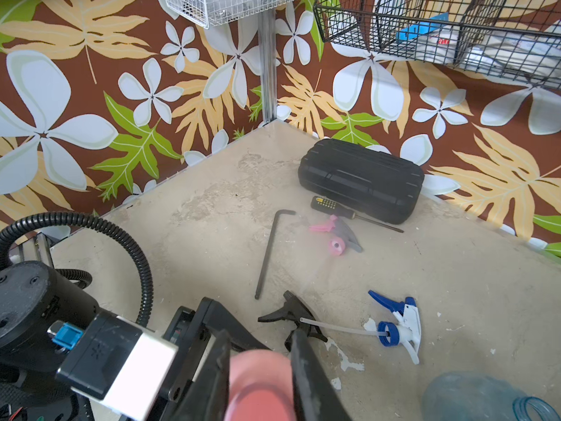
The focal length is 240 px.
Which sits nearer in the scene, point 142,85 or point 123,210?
point 142,85

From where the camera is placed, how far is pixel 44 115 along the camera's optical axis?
1.352 ft

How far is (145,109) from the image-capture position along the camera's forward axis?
1.790 feet

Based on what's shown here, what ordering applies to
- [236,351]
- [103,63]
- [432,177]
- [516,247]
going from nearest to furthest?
[236,351] < [103,63] < [516,247] < [432,177]

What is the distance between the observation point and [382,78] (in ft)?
1.800

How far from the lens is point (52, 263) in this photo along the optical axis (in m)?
0.461

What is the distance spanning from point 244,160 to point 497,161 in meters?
0.546

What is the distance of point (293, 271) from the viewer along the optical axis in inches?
17.78

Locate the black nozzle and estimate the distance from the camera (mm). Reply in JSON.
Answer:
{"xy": [290, 316], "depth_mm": 382}

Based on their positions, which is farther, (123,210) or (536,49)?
(123,210)

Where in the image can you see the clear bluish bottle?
[481, 397]

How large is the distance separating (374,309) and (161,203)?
1.668ft

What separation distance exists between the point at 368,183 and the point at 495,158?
23.0cm

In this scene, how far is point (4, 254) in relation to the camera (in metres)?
0.152

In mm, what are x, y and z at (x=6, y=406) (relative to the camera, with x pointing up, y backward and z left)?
(-260, -300, 390)

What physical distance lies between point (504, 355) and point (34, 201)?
2.904ft

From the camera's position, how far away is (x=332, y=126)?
0.710 metres

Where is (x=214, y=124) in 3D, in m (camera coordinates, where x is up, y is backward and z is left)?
(0.249, -0.715, 0.206)

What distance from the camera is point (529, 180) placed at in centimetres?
46.9
